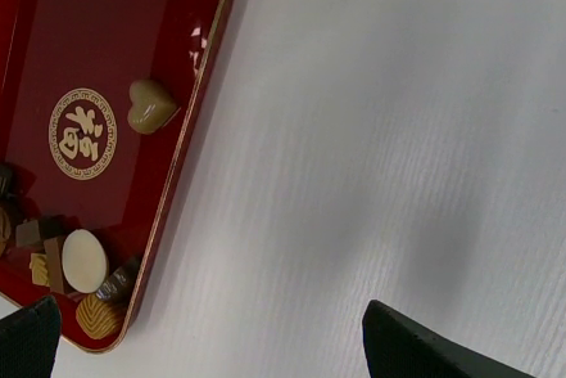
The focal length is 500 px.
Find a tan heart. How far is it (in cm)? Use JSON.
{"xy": [153, 111], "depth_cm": 27.4}
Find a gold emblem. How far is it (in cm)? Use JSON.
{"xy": [81, 126], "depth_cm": 30.9}
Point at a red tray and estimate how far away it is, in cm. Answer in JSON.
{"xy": [127, 12], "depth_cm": 28.4}
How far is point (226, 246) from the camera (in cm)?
27.4
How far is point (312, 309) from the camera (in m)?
0.256
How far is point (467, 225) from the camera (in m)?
0.218
